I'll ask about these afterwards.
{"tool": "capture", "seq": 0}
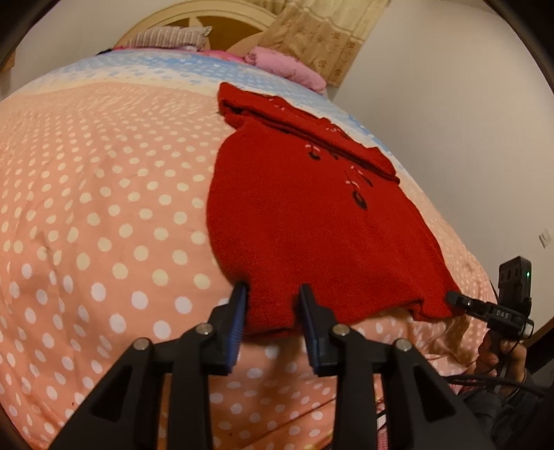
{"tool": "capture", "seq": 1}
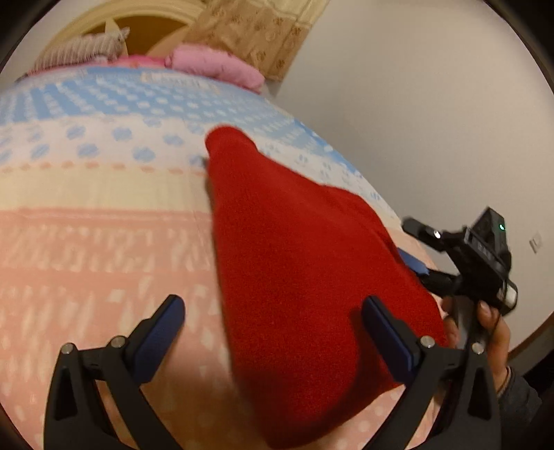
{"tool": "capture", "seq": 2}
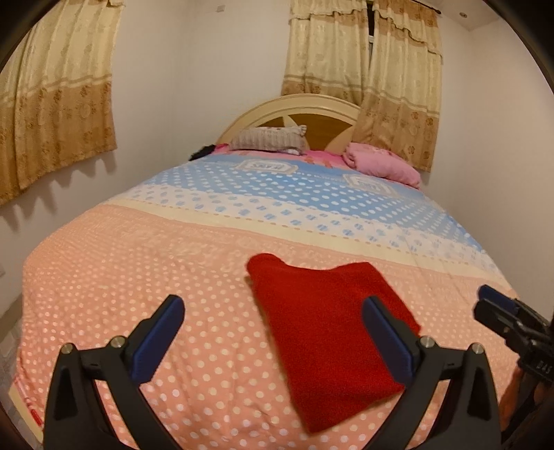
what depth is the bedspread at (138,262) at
35.5 centimetres.

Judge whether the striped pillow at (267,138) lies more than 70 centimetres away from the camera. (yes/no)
Yes.

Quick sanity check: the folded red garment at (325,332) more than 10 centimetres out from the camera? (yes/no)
Yes.

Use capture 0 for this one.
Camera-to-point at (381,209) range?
24.6 centimetres.

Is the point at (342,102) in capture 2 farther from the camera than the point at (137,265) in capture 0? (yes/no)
Yes.

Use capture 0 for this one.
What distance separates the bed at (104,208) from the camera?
10.7 centimetres.

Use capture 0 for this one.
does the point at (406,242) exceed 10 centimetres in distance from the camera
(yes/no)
Yes.

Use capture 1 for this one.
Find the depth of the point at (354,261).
13.9 centimetres.

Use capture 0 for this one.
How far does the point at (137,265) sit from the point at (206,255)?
4.2 centimetres.

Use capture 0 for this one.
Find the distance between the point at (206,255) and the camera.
12.2 centimetres.

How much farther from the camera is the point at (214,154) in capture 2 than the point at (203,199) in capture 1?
121.1 centimetres.

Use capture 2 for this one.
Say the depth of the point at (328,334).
21.8 centimetres.

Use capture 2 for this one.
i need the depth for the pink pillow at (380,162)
122.6 centimetres.

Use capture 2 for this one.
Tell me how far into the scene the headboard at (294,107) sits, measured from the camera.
156.5 centimetres.

